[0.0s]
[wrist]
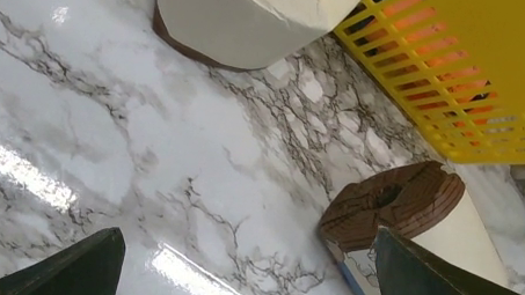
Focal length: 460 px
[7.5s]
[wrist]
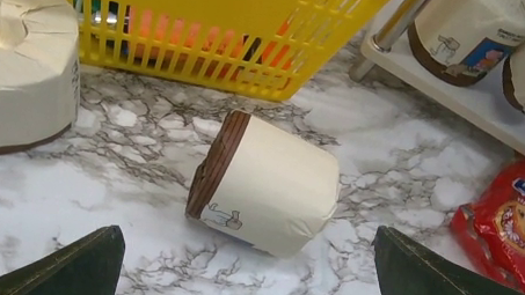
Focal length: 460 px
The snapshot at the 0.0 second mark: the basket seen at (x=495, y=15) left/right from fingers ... 0.16 m right.
